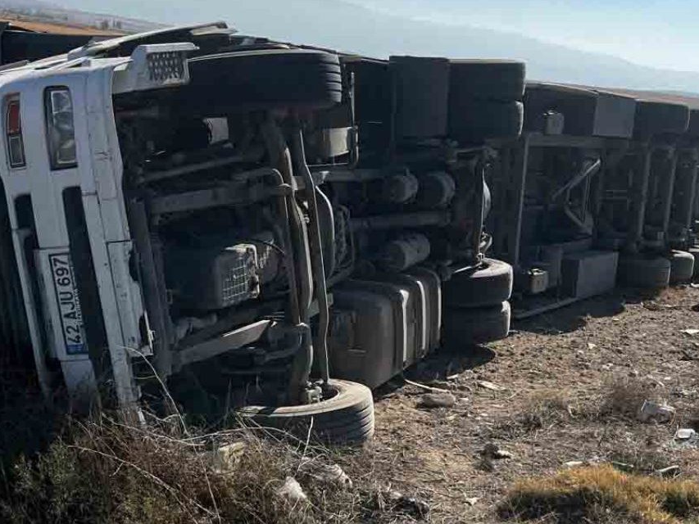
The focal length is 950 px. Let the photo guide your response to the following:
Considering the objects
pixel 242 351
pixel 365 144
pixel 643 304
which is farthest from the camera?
pixel 643 304

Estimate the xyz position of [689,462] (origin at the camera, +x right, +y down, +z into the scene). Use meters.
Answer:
(1.65, 0.97, 4.72)

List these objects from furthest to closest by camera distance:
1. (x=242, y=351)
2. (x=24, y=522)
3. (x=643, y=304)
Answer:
(x=643, y=304)
(x=242, y=351)
(x=24, y=522)

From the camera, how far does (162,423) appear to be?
398 centimetres

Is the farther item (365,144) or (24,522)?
(365,144)

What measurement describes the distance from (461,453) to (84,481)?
2.13m

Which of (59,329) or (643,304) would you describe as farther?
(643,304)

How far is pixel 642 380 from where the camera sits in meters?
6.51

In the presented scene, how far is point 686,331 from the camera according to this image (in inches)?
330

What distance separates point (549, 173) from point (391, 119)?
3.43m

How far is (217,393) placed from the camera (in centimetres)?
481

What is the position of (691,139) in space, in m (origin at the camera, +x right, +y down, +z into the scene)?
(3.98, -1.43, 11.36)

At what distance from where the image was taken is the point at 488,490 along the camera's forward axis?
14.4 ft

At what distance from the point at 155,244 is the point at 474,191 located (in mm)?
3482

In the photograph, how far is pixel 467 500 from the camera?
13.9 ft

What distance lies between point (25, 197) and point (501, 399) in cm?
335

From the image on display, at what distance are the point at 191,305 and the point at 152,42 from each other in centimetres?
180

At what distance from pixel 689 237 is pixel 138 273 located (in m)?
8.98

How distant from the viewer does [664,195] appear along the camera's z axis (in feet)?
35.6

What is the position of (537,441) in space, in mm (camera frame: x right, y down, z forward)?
(996, 953, 5112)

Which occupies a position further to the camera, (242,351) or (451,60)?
(451,60)

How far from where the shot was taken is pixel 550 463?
188 inches

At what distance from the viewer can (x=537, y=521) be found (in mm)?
3900
